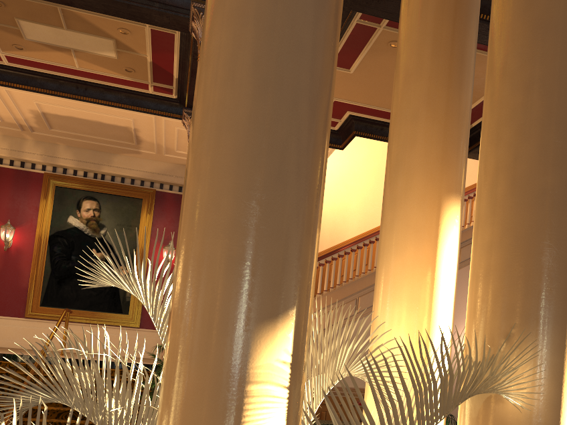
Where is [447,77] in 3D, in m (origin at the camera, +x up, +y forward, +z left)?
(0.55, 2.49, -0.67)

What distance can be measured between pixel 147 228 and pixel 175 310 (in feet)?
45.5

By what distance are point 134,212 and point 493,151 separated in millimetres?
13934

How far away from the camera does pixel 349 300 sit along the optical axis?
39.0 ft

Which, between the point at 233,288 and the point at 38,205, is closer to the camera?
the point at 233,288

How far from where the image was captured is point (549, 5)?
1.67m

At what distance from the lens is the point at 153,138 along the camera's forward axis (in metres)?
13.5

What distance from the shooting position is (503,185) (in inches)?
63.3

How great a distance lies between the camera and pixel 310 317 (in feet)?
4.70

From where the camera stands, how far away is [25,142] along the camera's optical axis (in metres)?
14.5

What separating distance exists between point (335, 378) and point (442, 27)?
1568 millimetres

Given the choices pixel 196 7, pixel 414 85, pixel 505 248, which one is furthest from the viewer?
pixel 196 7

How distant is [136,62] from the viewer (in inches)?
388

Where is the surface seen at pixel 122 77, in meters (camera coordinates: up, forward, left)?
(2.14, 10.37, 2.63)

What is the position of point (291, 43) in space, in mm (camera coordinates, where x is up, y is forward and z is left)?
(387, 1455, -17)

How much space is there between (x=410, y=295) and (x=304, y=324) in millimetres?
1008

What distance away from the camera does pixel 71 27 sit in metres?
9.06

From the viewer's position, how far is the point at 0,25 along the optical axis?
30.5ft

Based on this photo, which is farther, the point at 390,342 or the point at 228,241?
the point at 390,342

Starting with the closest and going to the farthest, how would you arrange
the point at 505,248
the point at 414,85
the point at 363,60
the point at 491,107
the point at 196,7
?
the point at 505,248, the point at 491,107, the point at 414,85, the point at 196,7, the point at 363,60

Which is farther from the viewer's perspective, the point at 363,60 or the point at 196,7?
the point at 363,60

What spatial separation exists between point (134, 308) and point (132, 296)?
30 cm

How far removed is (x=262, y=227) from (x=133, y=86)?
9891mm
